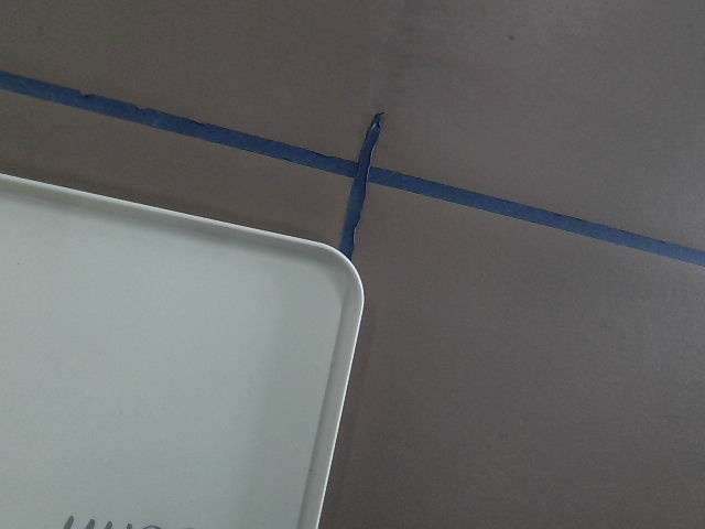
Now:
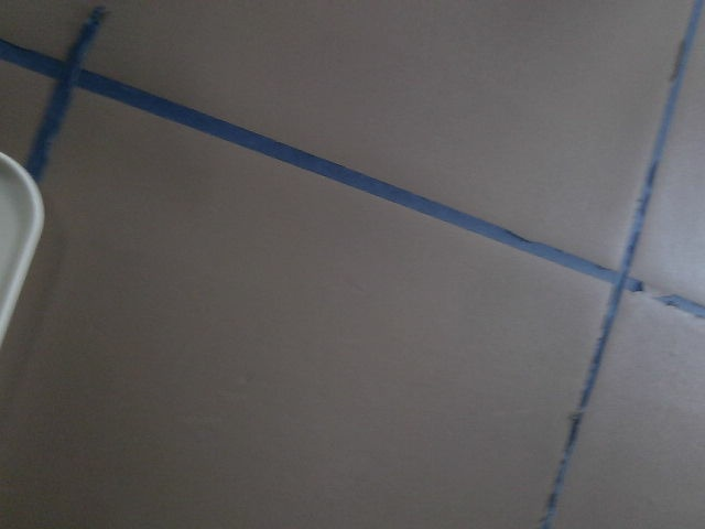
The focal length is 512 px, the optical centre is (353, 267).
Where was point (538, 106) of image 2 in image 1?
out of view
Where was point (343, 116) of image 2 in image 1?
[647, 178]
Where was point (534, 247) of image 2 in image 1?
out of view
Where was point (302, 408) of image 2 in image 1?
[637, 446]
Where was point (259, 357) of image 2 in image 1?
[598, 404]
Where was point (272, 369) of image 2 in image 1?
[609, 414]
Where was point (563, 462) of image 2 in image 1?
out of view
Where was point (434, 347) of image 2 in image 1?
out of view
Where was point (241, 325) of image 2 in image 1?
[581, 377]
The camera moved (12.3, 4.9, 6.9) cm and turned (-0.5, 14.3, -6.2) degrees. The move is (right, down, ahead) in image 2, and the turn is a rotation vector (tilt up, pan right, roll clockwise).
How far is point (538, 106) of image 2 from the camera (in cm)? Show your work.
Same point in image 1: out of view, so can't triangulate
Depth ≈ 39.2 cm
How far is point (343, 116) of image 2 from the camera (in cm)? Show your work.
Same point in image 1: (647, 178)
Lens distortion: small
Without the rotation = (647, 178) rotated by (0.5, -14.3, 6.2) degrees = (503, 205)
Parallax in x = 503 − 343 = 160 px
Pixels from centre = 503 − 353 = 150 px
Depth = (focal length × move right − pixels from centre × move ahead) ÷ parallax = (512 × 12.3 − 150 × 6.9) ÷ 160 = (6297.6 − 1035) ÷ 160 = 5262.6 ÷ 160 = 32.9 cm
